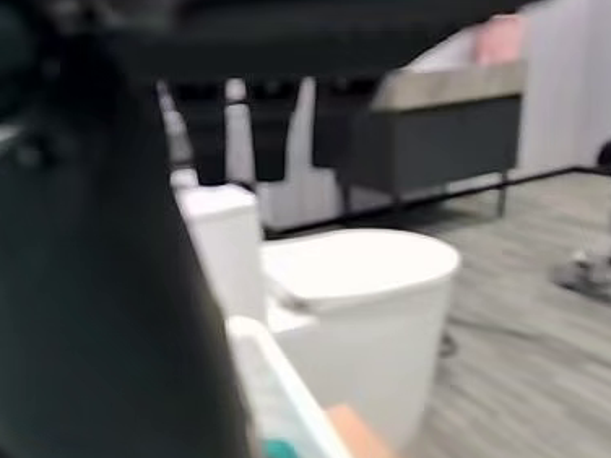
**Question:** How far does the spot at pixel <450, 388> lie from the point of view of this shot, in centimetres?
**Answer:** 111.9 cm.

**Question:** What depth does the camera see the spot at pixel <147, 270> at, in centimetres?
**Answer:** 7.3 cm.

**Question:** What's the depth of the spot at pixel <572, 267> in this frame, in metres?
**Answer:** 1.530 m.

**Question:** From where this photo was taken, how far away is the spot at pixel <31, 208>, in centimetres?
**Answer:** 6.0 cm.

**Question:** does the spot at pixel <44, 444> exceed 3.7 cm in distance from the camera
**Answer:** Yes.

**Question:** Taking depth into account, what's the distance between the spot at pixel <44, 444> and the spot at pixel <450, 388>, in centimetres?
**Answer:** 113.5 cm.

